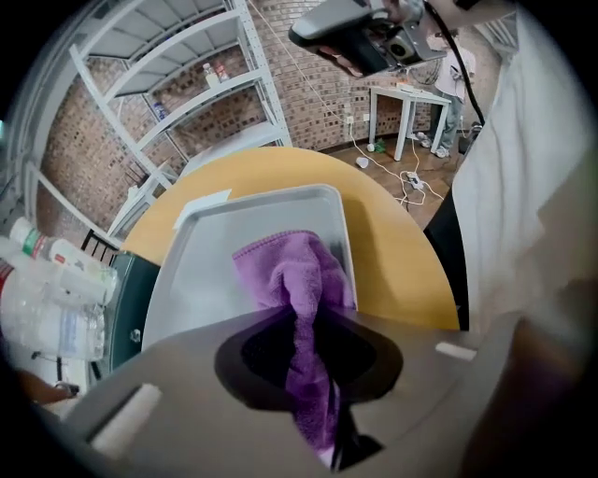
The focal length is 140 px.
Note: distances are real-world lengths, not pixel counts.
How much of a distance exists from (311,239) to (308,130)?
1681 mm

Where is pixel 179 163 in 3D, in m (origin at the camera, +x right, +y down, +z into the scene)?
(-1.310, -0.785, 1.123)

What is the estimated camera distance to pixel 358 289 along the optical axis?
0.122m

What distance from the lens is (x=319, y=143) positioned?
145.4 centimetres

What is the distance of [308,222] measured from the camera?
0.159m

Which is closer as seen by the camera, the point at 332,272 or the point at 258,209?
the point at 332,272

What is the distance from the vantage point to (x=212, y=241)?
0.585ft

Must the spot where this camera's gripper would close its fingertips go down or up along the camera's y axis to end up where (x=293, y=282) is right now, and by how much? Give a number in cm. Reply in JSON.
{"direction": "up", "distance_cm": 2.1}

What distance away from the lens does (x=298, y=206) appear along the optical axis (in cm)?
17.3

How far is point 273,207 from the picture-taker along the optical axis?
181mm

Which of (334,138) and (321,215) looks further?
(334,138)

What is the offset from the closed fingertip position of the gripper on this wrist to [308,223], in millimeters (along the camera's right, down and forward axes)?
(-1, -69, 48)

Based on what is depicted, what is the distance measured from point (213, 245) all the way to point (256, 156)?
274 mm

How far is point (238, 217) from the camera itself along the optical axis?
0.620ft

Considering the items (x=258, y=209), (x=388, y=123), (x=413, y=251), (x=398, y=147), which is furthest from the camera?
(x=388, y=123)

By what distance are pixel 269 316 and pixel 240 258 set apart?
0.049 meters

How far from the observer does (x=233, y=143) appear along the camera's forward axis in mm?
930

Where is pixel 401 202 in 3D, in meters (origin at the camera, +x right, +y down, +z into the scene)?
(0.825, -0.292, 1.017)

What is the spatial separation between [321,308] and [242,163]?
0.379m

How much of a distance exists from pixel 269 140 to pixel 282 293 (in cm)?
105.1

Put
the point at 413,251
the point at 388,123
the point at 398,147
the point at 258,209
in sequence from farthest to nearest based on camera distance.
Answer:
1. the point at 388,123
2. the point at 398,147
3. the point at 258,209
4. the point at 413,251

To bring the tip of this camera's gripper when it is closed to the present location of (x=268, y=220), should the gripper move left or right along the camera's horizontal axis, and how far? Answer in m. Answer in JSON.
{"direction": "left", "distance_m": 0.050}

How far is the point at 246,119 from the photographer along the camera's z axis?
106.6 centimetres

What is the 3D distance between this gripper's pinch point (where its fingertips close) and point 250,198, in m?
0.149

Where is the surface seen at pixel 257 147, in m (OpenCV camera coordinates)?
(-0.132, -0.264, 0.365)

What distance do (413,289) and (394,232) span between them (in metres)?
0.064

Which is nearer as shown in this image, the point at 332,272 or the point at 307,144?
the point at 332,272
